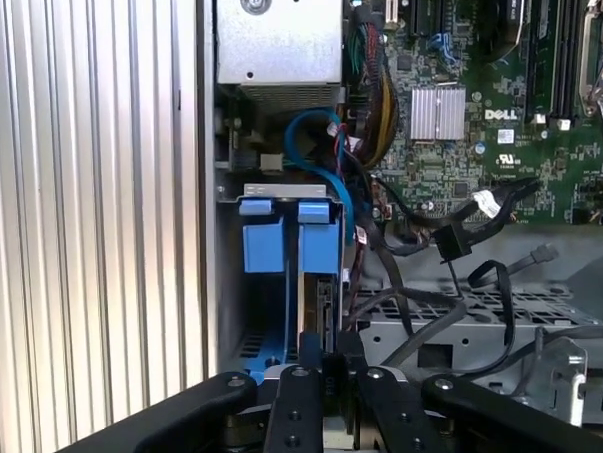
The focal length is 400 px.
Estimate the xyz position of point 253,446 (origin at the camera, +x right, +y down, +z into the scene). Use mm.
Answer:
(-13, 58, 103)

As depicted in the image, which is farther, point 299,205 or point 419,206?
point 419,206

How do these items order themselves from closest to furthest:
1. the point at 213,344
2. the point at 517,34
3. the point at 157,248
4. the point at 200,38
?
1. the point at 200,38
2. the point at 213,344
3. the point at 517,34
4. the point at 157,248

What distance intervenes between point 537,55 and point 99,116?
387 millimetres

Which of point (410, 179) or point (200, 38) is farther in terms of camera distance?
point (410, 179)

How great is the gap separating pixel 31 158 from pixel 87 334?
183 millimetres

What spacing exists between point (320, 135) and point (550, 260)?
0.225m

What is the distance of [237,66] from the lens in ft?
0.646

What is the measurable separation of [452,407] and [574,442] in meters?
0.025

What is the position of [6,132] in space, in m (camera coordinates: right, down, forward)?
(-0.289, -0.092, 0.379)

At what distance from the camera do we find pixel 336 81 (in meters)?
0.196

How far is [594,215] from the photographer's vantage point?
32.7 cm

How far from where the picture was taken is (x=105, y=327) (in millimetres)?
399

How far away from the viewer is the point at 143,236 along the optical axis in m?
0.385

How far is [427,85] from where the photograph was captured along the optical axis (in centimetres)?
33.0

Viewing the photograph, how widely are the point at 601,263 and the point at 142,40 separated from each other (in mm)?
423

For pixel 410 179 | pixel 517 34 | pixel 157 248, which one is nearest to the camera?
pixel 517 34

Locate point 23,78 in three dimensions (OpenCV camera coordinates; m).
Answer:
(-0.267, -0.142, 0.372)

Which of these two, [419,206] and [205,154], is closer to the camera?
[205,154]

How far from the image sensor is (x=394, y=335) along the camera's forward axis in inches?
10.86

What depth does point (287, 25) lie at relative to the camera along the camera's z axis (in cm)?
19.4

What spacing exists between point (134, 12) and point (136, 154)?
0.131 m

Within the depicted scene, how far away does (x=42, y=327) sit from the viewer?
1.302 feet
